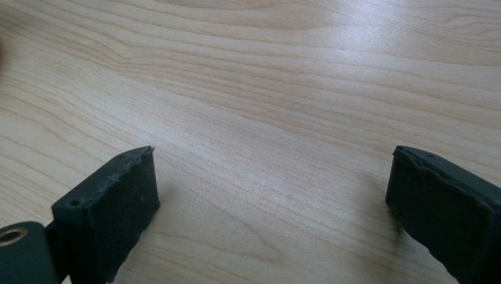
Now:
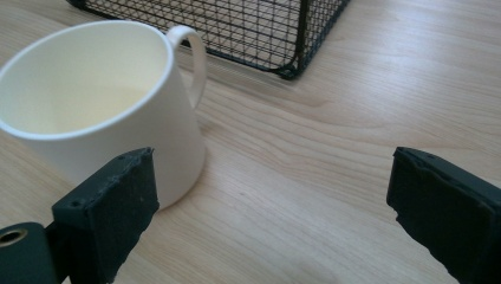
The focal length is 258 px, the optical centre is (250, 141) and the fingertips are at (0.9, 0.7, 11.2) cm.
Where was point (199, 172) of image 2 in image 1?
out of view
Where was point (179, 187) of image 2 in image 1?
out of view
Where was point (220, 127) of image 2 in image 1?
[41, 21]
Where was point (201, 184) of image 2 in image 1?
out of view
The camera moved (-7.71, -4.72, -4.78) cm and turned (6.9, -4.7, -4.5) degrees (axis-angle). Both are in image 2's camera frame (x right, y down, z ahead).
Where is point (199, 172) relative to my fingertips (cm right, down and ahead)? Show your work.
Match in image 1: out of view, so can't triangulate
Depth by eye ≈ 17.7 cm
Right of the camera = (x − centre x) × depth / focal length = (199 − 250) × 17.7 / 258 = -3.5 cm
Down from the camera = (y − centre y) × depth / focal length = (172 − 141) × 17.7 / 258 = 2.1 cm
Offset = (right, down, depth) − fingertips = (-3.5, 2.1, 17.7) − (0.9, 0.7, 11.2) = (-4.4, 1.4, 6.5) cm
Would closing now pinch that exact spot? no
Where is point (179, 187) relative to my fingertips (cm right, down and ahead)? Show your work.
Match in image 1: out of view, so can't triangulate
Depth by eye ≈ 15.9 cm
Right of the camera = (x − centre x) × depth / focal length = (179 − 250) × 15.9 / 258 = -4.4 cm
Down from the camera = (y − centre y) × depth / focal length = (187 − 141) × 15.9 / 258 = 2.8 cm
Offset = (right, down, depth) − fingertips = (-4.4, 2.8, 15.9) − (0.9, 0.7, 11.2) = (-5.3, 2.1, 4.7) cm
Would closing now pinch that exact spot? no
